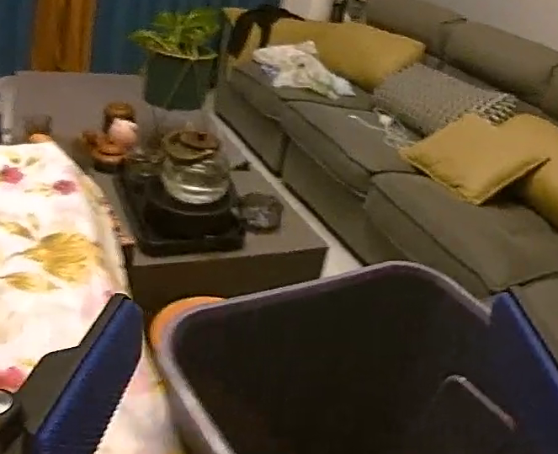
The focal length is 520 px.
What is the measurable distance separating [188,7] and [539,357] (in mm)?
3349

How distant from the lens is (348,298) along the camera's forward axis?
354 millimetres

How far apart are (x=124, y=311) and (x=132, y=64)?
10.746ft

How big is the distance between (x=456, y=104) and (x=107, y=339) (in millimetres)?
2085

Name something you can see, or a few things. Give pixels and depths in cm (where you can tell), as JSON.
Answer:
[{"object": "dark purple bin", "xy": [307, 280]}, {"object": "glass pot", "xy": [198, 178]}, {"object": "grey sofa", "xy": [492, 220], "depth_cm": 145.5}]

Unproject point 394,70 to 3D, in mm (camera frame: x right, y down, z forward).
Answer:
(560, -759, 2372)

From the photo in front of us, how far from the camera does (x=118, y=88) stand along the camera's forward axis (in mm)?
1747

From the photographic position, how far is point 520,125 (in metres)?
1.716

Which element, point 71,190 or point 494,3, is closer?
point 71,190

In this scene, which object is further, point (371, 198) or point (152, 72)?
point (371, 198)

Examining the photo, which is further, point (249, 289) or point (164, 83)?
point (164, 83)

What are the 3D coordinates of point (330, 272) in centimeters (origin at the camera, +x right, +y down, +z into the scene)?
(17.4, 15.6, 174.9)

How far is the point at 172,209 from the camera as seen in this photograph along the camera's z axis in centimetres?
99.7

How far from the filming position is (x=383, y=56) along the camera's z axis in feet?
7.984

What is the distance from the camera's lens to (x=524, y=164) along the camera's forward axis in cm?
156.3

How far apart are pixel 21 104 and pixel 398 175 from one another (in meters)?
1.257

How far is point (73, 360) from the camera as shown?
0.299 feet

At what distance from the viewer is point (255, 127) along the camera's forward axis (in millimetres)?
2384
